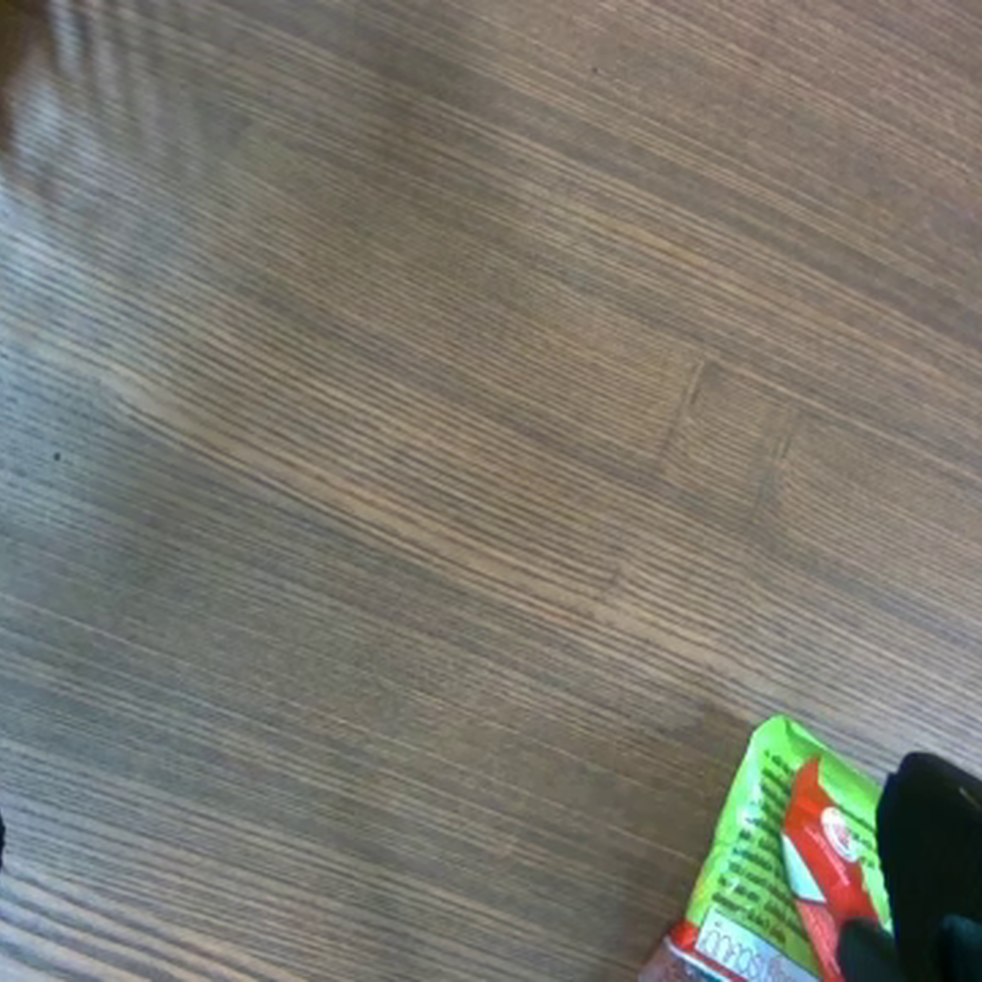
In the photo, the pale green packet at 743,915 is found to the right of the gripper.
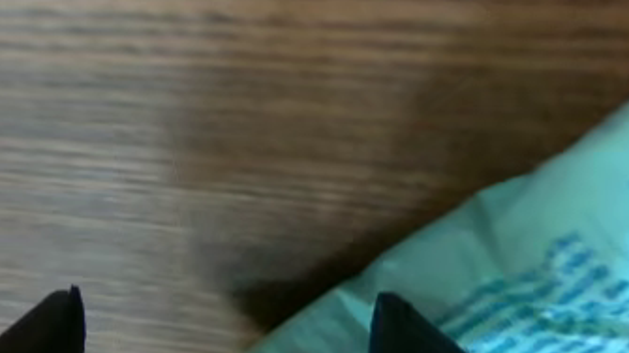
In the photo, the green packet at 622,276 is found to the right of the gripper.
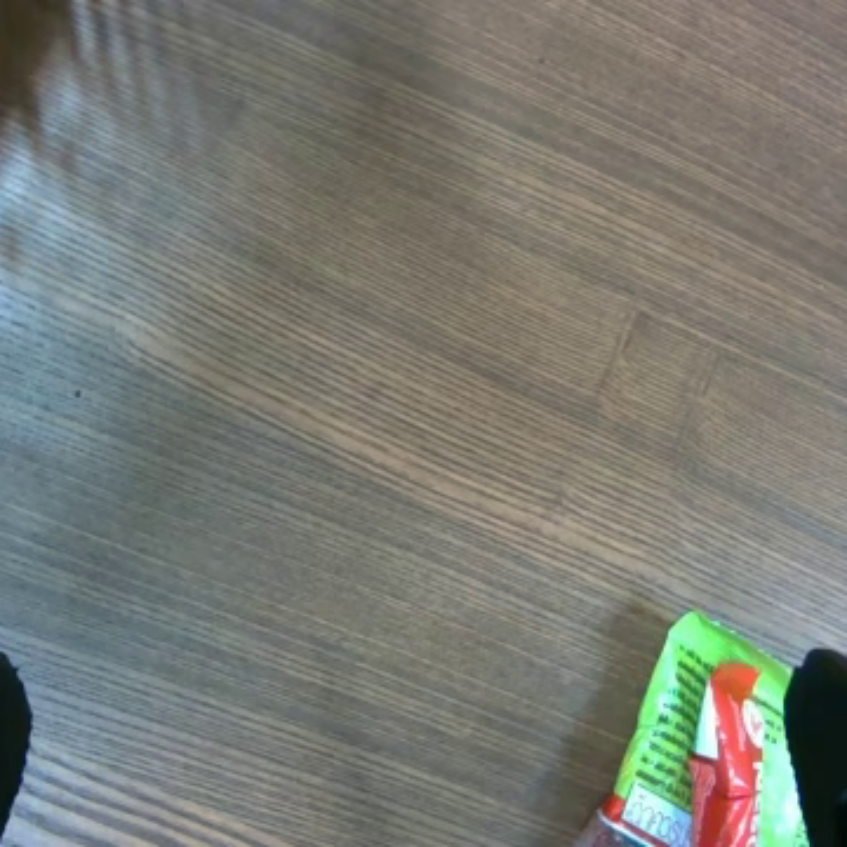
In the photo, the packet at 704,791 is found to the right of the gripper.
